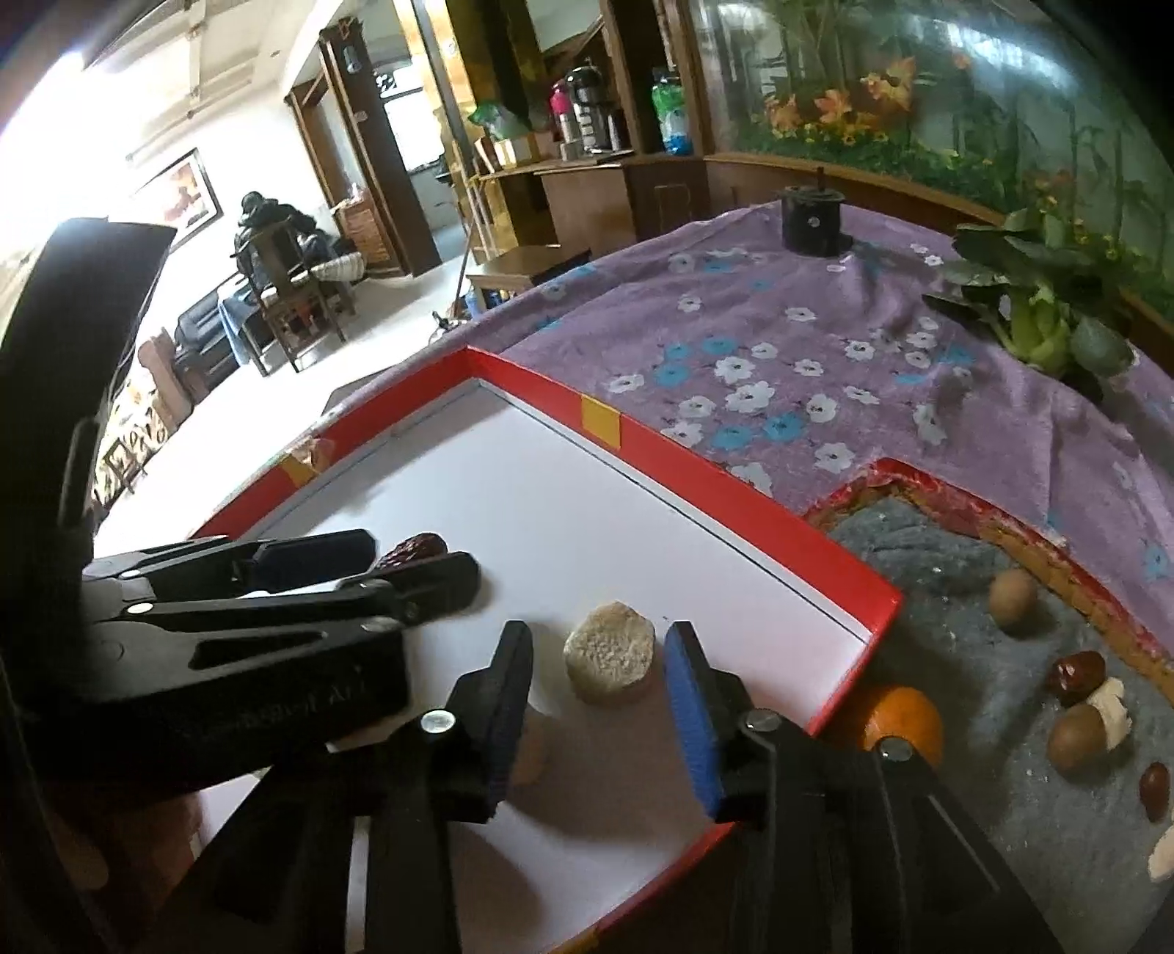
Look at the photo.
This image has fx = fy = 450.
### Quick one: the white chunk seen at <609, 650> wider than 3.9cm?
no

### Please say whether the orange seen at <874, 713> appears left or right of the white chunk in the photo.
right

